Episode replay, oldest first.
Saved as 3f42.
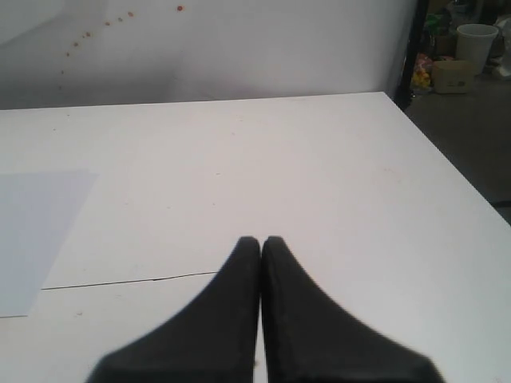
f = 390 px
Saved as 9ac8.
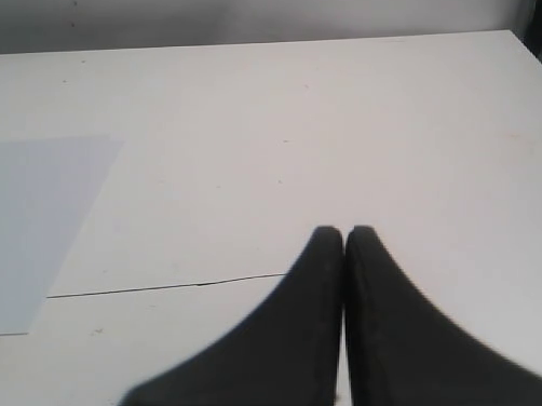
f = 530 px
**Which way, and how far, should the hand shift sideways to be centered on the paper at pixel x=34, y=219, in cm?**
The side-to-side move that centers the gripper on the paper at pixel x=34, y=219 is 22.5 centimeters left.

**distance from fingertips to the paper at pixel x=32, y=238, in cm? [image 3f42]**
Straight-line range from the fingertips to the paper at pixel x=32, y=238: 35.5 centimeters.

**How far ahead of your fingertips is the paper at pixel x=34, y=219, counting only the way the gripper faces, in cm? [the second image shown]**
The axial distance from the jaws to the paper at pixel x=34, y=219 is 26.0 centimeters.

